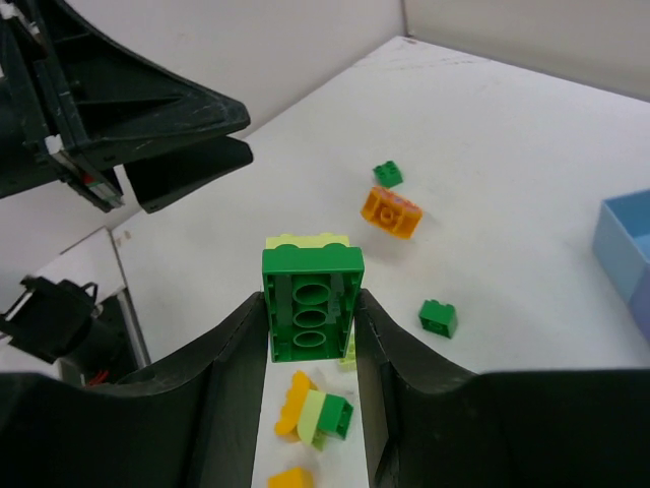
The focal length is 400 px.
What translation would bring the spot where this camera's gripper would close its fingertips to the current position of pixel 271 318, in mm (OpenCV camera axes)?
(-14, 6, -8)

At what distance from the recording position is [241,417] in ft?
0.310

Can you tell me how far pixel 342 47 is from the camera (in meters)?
0.806

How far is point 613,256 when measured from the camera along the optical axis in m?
0.361

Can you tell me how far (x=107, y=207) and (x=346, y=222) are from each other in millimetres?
352

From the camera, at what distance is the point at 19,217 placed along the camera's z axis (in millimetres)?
669

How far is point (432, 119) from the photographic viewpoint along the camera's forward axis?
62.4 cm

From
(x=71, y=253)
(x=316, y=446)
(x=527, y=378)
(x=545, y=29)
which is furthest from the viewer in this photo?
(x=71, y=253)

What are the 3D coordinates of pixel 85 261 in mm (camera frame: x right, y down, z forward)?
(-425, 26, 702)

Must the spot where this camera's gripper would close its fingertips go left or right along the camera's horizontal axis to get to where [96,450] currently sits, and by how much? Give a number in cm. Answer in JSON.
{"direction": "left", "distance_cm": 2.0}

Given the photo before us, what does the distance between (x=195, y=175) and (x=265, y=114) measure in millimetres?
582

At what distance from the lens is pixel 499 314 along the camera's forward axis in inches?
15.72

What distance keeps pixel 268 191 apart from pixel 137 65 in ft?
1.473

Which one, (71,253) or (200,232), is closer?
(200,232)

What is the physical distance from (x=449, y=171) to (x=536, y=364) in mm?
279

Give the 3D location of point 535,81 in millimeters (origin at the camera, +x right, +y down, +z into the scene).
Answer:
(314, -248, 598)

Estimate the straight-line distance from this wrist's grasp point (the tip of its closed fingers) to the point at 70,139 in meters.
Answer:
0.130

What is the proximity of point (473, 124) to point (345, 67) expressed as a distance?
0.361 m

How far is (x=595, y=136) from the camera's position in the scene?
0.495m

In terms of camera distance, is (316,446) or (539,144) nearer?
(316,446)

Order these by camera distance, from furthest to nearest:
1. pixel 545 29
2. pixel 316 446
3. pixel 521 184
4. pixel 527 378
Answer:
pixel 545 29
pixel 521 184
pixel 316 446
pixel 527 378

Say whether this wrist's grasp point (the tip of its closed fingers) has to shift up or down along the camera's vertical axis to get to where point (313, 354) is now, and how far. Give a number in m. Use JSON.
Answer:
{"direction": "down", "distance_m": 0.025}

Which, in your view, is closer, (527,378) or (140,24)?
(527,378)

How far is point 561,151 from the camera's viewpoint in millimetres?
499

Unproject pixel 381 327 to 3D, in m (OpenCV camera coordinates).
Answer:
(0.014, 0.021, 0.103)

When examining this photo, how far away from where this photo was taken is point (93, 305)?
1.576 feet

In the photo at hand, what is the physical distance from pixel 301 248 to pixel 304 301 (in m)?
0.019
